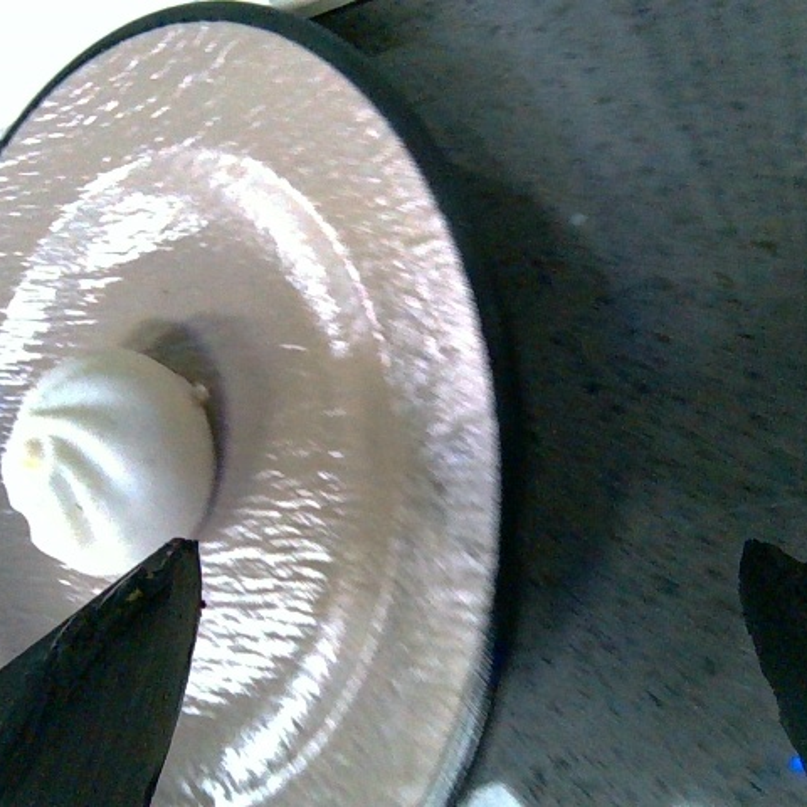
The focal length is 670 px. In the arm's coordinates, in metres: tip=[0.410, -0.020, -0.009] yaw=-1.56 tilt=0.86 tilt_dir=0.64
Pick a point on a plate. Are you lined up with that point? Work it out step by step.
Plate: pixel (210, 202)
Where the gripper would land if lowered vertically: (481, 557)
Gap right in the picture ≈ -0.080 m
Gap up in the picture ≈ 0.083 m
Picture right, in the arm's axes = (cos(yaw), sin(yaw)) = (cos(-1.56), sin(-1.56)) = (0.011, -1.000)
Picture up, in the arm's axes = (-sin(yaw), cos(yaw)) = (1.000, 0.011)
Move = gap right × picture right + gap up × picture up = -0.080 × (0.011, -1.000) + 0.083 × (1.000, 0.011) = (0.082, 0.081) m
Target = tip + move = (0.410, -0.020) + (0.082, 0.081) = (0.492, 0.061) m
Distance to move = √(0.082² + 0.081²) = 0.115 m
Lined up (within 0.02 m)? 0.115 ≥ 0.02, so no
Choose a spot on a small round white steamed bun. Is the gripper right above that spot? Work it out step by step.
Small round white steamed bun: pixel (106, 463)
Where the gripper would land if lowered vertically: (481, 557)
Gap right in the picture ≈ -0.091 m
Gap up in the picture ≈ 0.016 m
Picture right, in the arm's axes = (cos(yaw), sin(yaw)) = (cos(-1.56), sin(-1.56)) = (0.011, -1.000)
Picture up, in the arm's axes = (-sin(yaw), cos(yaw)) = (1.000, 0.011)
Move = gap right × picture right + gap up × picture up = -0.091 × (0.011, -1.000) + 0.016 × (1.000, 0.011) = (0.015, 0.091) m
Target = tip + move = (0.410, -0.020) + (0.015, 0.091) = (0.425, 0.071) m
Distance to move = √(0.015² + 0.091²) = 0.092 m
Lined up (within 0.02 m)? 0.092 ≥ 0.02, so no
